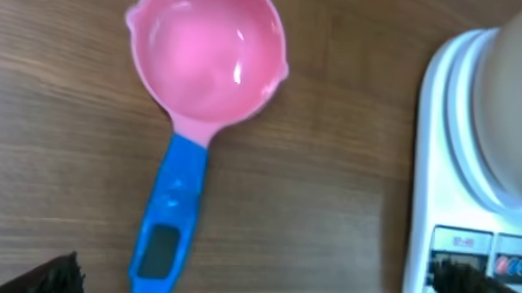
> Sliding the white scale @ (465, 249) straight sideways out of the frame, which way is the shorter trip, right or left?
Right.
> To drop the blue handle out of the shot soonest, which way should the camera pan, right or left?
Right.
